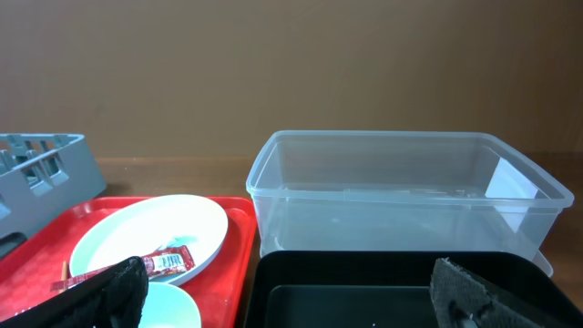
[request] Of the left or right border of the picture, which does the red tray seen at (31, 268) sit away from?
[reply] Right
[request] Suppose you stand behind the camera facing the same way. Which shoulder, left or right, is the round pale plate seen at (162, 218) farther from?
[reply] Right
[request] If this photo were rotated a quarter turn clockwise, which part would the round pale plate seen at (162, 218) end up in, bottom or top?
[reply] Top
